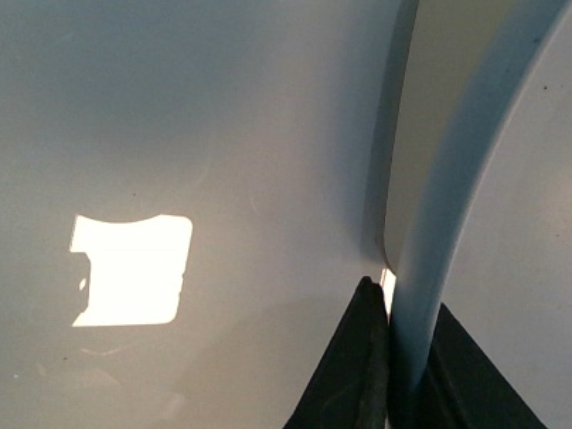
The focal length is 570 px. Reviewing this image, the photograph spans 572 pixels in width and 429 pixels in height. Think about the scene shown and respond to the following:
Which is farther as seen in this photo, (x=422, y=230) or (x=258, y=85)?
(x=258, y=85)

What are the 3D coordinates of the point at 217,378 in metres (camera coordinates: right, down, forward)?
(-0.041, 0.100, 0.360)

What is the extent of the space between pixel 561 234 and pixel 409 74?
0.255 m

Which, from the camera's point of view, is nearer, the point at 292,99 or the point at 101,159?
the point at 101,159

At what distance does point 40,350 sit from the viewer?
307 mm

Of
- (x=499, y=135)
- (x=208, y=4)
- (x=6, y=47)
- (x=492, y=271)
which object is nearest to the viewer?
(x=499, y=135)

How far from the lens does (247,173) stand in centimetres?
34.8

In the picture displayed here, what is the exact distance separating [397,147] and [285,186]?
82 mm

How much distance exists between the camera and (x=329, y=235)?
38.4 cm

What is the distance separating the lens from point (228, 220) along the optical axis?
0.346 metres

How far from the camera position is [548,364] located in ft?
0.476

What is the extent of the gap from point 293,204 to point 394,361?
28.3cm

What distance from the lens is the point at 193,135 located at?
328mm

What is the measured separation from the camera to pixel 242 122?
13.41 inches

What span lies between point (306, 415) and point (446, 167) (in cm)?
3.8

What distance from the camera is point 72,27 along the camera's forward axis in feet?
0.955

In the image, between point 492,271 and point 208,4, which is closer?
point 492,271

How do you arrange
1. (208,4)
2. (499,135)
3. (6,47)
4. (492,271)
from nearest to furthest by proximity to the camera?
(499,135)
(492,271)
(6,47)
(208,4)

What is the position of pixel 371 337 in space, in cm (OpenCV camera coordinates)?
(1.2, 1.8, 8.2)

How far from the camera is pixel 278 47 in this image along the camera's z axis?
13.51 inches

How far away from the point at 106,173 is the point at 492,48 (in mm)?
263

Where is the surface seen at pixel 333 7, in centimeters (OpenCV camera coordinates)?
(3.0, -13.3, 35.4)

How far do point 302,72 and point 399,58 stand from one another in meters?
0.078
